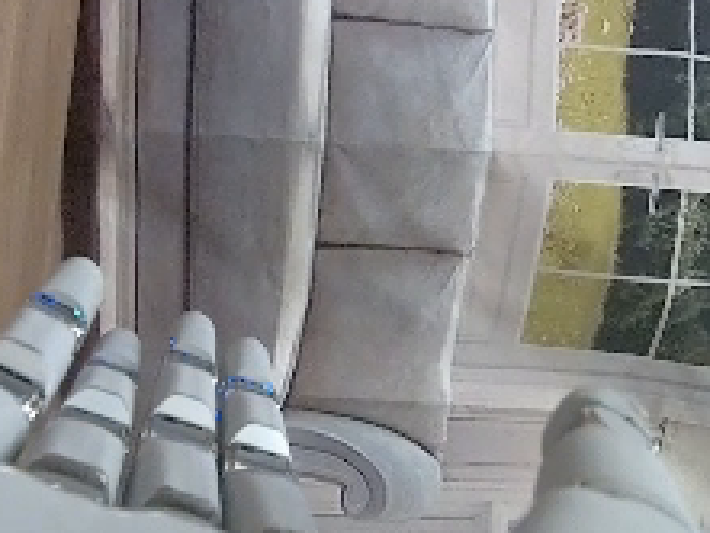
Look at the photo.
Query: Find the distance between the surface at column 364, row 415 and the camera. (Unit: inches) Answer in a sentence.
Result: The range from the camera to the surface at column 364, row 415 is 27.7 in.
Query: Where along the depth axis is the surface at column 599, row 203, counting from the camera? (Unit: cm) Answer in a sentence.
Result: Seen from the camera, the surface at column 599, row 203 lies at a depth of 68.9 cm.
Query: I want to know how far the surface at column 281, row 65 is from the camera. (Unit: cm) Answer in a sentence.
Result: Seen from the camera, the surface at column 281, row 65 lies at a depth of 65.5 cm.
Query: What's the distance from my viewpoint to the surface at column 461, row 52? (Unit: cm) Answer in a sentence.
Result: The range from the camera to the surface at column 461, row 52 is 67.6 cm.
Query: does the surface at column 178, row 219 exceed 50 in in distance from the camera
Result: No.
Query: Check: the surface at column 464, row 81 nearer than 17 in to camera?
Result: No.
